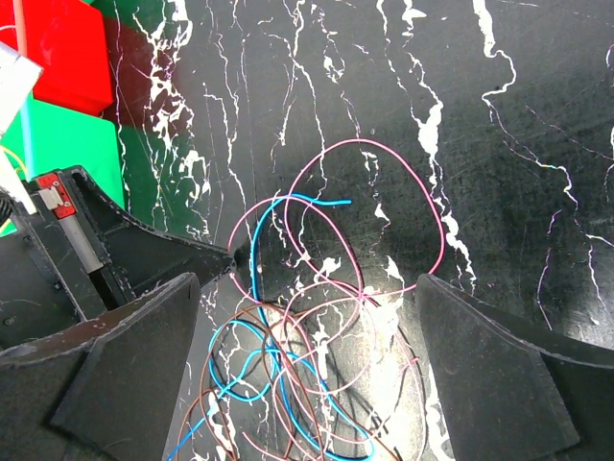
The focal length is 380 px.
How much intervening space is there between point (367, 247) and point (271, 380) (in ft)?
0.382

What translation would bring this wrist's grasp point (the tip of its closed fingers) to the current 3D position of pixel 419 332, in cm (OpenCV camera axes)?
(6.2, 3.5, 5.9)

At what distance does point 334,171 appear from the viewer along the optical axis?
238mm

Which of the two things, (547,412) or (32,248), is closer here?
(547,412)

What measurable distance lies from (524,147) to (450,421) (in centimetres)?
13.7

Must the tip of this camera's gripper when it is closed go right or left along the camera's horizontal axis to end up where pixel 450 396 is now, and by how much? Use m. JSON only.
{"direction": "right", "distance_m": 0.044}

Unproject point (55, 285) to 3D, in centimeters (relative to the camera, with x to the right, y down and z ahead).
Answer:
(-11.7, 2.3, 17.1)

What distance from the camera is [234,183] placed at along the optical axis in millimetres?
281

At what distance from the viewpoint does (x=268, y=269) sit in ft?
0.862

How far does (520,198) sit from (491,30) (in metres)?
0.089

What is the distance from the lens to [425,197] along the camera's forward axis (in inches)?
8.20

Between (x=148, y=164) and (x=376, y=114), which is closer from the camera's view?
(x=376, y=114)

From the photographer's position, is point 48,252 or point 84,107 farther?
point 84,107

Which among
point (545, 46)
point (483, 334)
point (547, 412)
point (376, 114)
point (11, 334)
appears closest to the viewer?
point (547, 412)

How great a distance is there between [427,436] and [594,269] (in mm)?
120

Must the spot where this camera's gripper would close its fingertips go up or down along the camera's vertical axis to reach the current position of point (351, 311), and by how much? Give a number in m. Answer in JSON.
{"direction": "down", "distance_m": 0.028}

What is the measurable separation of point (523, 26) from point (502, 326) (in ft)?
0.554

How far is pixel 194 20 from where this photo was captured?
0.309 metres

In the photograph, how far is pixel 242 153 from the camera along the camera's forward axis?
278 millimetres

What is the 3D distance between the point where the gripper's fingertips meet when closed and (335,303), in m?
0.091

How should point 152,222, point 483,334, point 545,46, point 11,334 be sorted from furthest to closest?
point 152,222 → point 545,46 → point 11,334 → point 483,334

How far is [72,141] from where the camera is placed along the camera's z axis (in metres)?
0.315

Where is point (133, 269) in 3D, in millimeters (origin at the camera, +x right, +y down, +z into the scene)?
(-95, 19, 202)

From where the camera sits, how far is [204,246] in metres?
0.245

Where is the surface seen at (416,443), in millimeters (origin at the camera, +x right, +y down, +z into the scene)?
(59, 116, 207)

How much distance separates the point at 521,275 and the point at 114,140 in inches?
13.93

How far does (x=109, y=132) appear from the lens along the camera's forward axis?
0.352 metres
